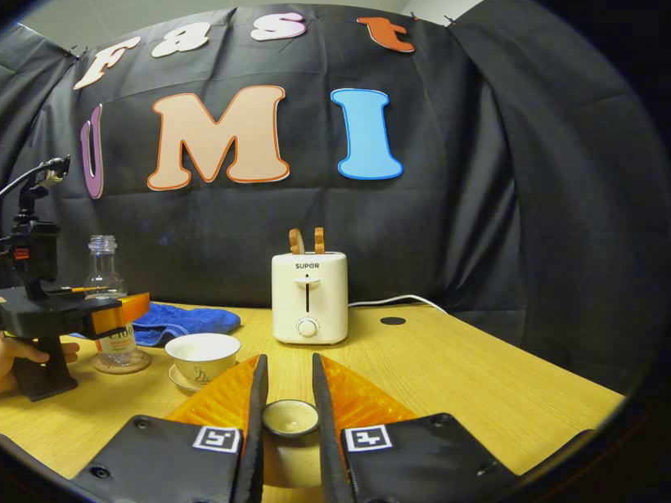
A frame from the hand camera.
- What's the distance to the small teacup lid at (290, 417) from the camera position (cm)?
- 9.1 cm
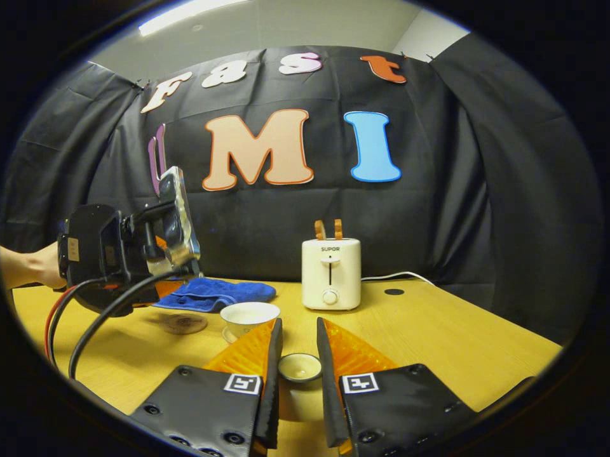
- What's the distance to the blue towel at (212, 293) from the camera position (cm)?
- 39.7 cm
